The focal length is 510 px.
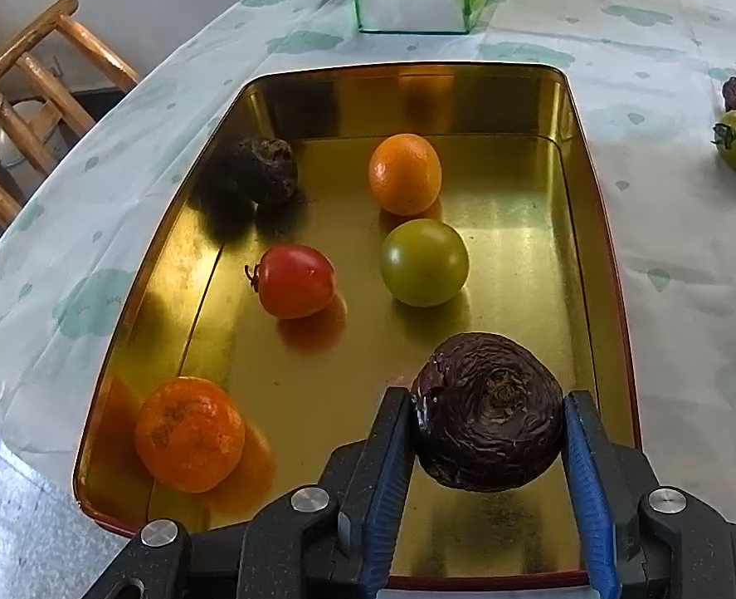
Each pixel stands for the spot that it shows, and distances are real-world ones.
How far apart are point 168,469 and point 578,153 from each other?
0.21 m

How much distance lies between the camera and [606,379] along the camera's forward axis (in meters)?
0.16

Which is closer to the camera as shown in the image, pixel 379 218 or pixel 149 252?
pixel 149 252

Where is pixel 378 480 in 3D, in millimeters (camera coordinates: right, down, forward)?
(1, 33, 89)

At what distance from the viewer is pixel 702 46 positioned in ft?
1.05

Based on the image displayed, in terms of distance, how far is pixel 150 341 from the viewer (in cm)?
19.5

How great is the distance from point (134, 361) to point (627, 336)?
174 millimetres

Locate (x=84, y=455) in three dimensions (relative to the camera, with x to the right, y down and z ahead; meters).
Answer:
(-0.099, 0.052, 0.148)

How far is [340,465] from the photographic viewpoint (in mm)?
94

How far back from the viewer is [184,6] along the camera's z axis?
1.19 metres

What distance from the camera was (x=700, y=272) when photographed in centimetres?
20.0

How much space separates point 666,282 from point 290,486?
0.596 ft

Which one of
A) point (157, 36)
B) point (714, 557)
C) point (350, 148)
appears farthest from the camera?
point (157, 36)

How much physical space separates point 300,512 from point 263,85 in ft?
0.80

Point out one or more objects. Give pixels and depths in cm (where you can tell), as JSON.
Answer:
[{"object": "wrinkled dark fruit", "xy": [488, 413], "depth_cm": 10.6}, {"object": "gold tin", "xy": [587, 205]}]

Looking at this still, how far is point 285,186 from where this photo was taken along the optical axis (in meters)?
0.26

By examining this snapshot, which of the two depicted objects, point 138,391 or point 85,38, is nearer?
point 138,391

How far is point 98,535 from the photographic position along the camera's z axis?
0.584 ft
